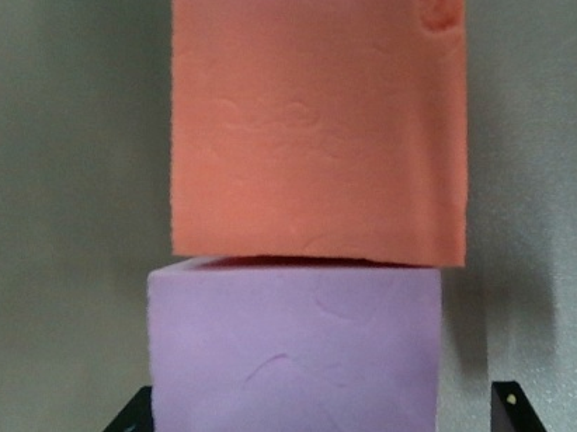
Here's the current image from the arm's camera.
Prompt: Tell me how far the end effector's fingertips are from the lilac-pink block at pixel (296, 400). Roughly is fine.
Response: 5 centimeters

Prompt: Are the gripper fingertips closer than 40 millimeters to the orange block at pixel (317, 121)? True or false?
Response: false

